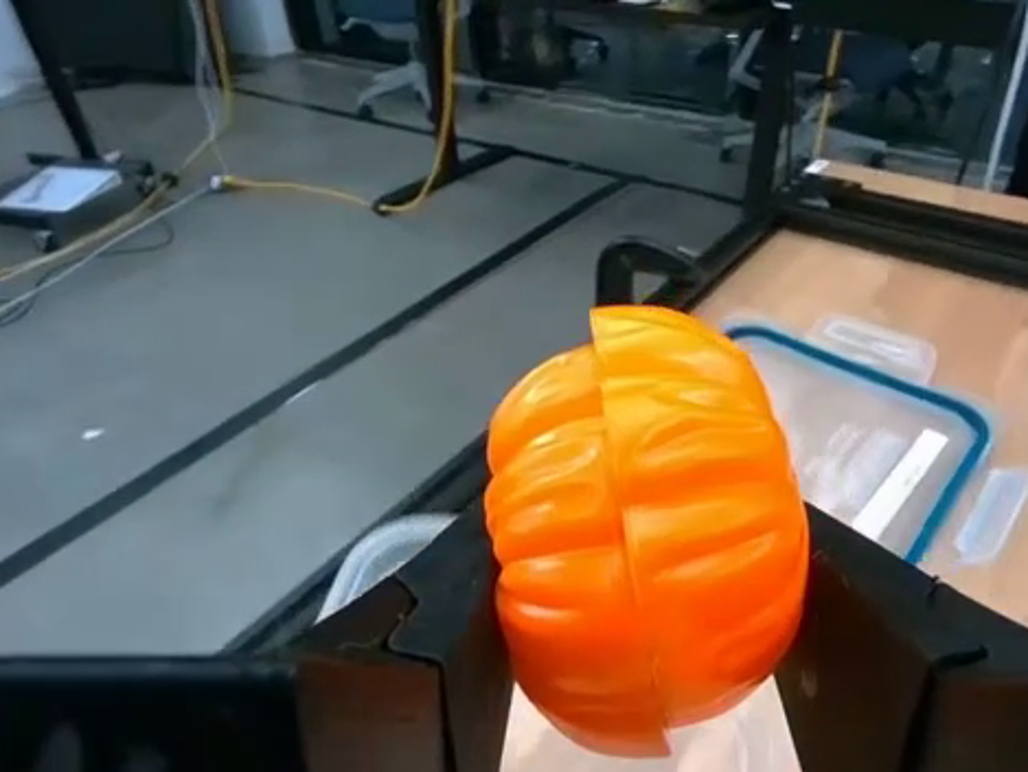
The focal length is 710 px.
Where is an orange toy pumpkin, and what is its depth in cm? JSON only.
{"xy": [636, 547], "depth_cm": 7.3}
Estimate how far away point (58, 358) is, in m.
2.006
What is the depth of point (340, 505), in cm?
152.5
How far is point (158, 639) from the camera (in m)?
1.278
